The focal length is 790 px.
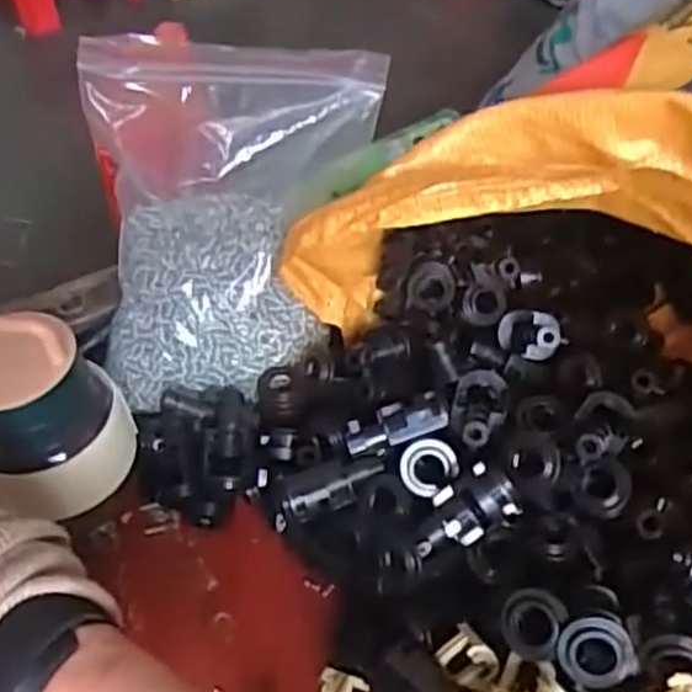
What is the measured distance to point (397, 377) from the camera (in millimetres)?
409

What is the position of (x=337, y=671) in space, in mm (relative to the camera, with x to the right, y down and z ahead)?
(-4, 147, 358)

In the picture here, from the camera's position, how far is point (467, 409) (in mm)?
381

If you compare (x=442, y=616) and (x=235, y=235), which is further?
(x=235, y=235)

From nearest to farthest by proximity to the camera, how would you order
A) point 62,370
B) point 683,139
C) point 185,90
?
point 683,139 < point 62,370 < point 185,90

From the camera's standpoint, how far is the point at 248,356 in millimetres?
433

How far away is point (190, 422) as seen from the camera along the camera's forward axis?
42.4 centimetres

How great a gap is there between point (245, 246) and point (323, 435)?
0.364 feet

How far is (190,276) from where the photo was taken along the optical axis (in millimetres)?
419

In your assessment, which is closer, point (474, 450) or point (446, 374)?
point (474, 450)

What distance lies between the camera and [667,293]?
1.691 feet

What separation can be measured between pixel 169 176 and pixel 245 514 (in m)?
0.190

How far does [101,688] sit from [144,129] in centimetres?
28.8

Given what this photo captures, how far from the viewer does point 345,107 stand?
45.4 cm

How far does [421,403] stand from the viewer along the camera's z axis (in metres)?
0.388

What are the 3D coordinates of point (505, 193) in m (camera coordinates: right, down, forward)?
(0.071, -0.068, 0.350)

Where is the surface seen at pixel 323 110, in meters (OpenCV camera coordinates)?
(-0.013, -0.136, 0.456)

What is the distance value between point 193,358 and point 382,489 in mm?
126

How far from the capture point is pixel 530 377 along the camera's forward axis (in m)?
0.445

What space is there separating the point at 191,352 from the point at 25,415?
0.309 ft

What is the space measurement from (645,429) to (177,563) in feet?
0.822

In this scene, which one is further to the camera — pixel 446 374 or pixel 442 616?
pixel 446 374

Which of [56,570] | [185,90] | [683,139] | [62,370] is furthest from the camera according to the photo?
[185,90]
